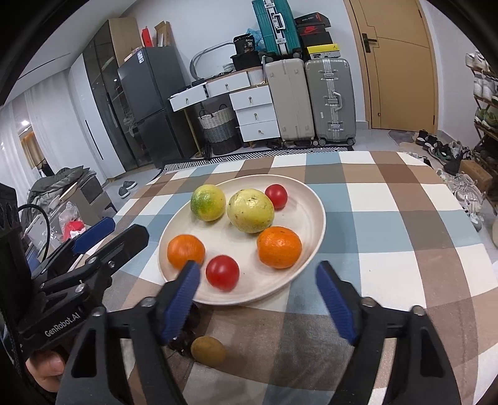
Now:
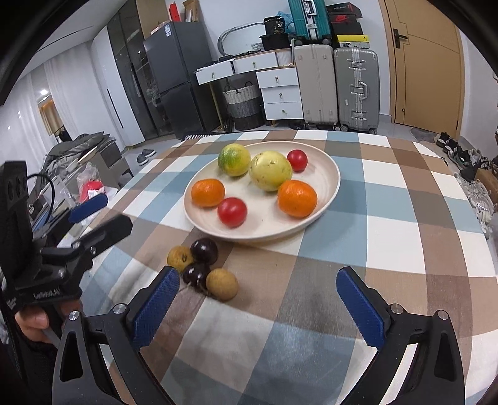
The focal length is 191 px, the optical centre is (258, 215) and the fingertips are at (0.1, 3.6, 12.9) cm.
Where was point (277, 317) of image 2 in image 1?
[270, 380]
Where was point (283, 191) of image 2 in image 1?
[262, 243]
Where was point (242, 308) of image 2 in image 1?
[233, 373]
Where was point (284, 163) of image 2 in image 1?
[264, 199]
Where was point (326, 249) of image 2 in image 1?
[316, 301]
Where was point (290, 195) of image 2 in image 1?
[271, 248]
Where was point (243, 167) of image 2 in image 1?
[218, 211]
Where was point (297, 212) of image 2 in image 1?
[281, 264]
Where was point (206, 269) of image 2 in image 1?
[190, 336]
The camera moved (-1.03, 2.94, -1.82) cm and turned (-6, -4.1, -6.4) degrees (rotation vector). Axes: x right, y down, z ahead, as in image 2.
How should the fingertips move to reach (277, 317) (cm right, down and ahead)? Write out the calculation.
In image 1: (270, 380)
Lens distortion: too large to triangulate
Depth by eye ≈ 12.4 cm
Right of the camera ≈ 1.4 cm
Down from the camera ≈ 7.4 cm
From the fingertips = (right, down, depth) − fingertips = (1.4, 7.4, 12.4) − (0.1, 3.6, 12.9) = (1.3, 3.8, -0.5) cm
Between the fingers? no
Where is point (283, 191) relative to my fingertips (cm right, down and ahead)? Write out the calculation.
In image 1: (262, 243)
Lens distortion: small
Corrected for the turn = (262, 243) rotated by (6, 4.1, 6.4) degrees = (274, 224)
Shift in y = 224 − 191 = 33 px
Pixels from centre = 224 − 215 = 9 px
Depth = (focal length × move down − pixels from centre × move ahead) ÷ shift = (191 × 2.94 − 9 × (-1.82)) ÷ 33 = (561.54 − (-16.38)) ÷ 33 = 577.92 ÷ 33 = 17.5 cm
Right of the camera = (x − centre x) × depth ÷ focal length = (283 − 258) × 17.5 ÷ 191 = 2.3 cm
Down from the camera = (y − centre y) × depth ÷ focal length = (191 − 215) × 17.5 ÷ 191 = -2.2 cm
From the fingertips = (right, down, depth) − fingertips = (2.3, -2.2, 17.5) − (0.1, 3.6, 12.9) = (2.2, -5.8, 4.6) cm
Between the fingers? no
